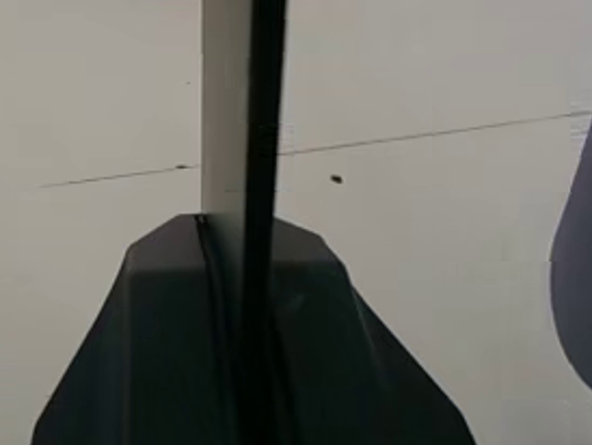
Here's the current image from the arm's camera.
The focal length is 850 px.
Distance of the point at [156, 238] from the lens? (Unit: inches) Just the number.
3.3
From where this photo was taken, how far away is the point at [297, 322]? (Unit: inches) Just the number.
2.8
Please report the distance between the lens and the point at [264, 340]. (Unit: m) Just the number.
0.071
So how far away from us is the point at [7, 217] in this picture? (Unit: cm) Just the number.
21.8
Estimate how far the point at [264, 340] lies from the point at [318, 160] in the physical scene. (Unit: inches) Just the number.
7.0
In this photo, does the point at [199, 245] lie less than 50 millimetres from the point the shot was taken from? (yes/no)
No
